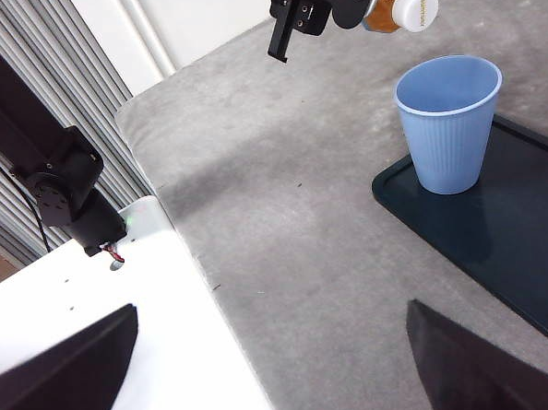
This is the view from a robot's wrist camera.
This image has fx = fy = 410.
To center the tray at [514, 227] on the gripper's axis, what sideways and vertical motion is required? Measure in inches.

Right 8.2 inches, down 2.7 inches.

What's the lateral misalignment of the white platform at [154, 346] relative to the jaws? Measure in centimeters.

Left 11.6 centimeters.

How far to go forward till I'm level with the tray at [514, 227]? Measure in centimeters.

23.0 centimeters.

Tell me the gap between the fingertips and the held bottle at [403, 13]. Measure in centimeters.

33.5 centimeters.

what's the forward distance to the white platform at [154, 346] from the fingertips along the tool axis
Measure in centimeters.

23.2 centimeters.

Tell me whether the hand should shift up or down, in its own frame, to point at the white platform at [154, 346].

Down.

